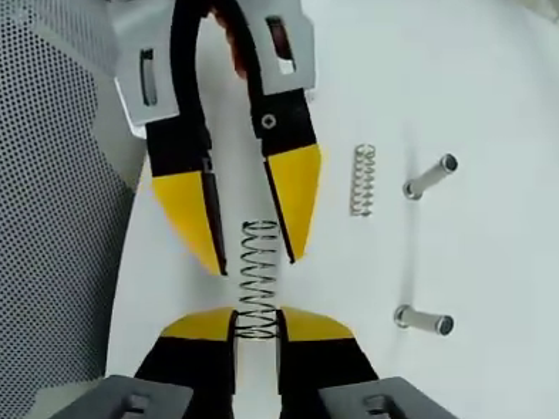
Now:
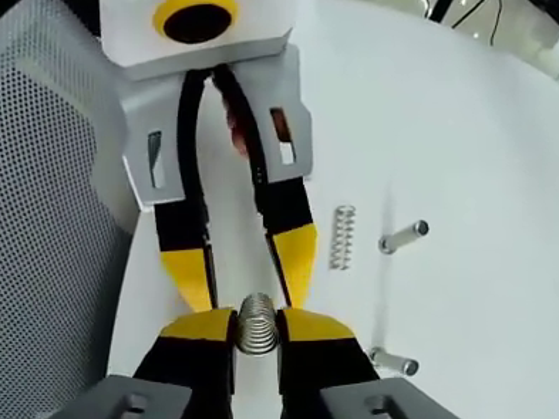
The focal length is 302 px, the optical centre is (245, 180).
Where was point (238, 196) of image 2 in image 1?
[249, 140]
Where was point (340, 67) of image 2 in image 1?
[351, 11]
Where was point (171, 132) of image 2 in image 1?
[163, 47]
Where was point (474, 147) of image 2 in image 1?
[495, 93]
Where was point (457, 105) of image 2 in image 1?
[475, 51]
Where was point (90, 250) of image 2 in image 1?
[94, 207]
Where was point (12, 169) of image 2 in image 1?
[8, 124]
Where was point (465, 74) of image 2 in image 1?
[481, 22]
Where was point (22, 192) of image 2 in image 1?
[19, 147]
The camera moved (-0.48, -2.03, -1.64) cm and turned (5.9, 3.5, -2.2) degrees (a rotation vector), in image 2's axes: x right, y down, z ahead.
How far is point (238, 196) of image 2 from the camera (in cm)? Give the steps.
In image 1: (249, 140)
Lens distortion: small
With the camera's turn undone = (249, 140) rotated by (-5.9, -3.5, 2.2) degrees = (231, 171)
Parallax in y = 171 - 196 = -25 px
Pixels from centre = 171 - 180 = -9 px
Depth = (focal length × move down - pixels from centre × move ahead) / parallax = (302 × (-2.03) - (-9) × (-1.64)) / (-25) = (-613.06 - 14.76) / (-25) = -627.82 / (-25) = 25.1 cm
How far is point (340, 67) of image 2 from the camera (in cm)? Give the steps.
In image 1: (351, 11)
Lens distortion: too large to triangulate
Depth by eye ≈ 31.5 cm
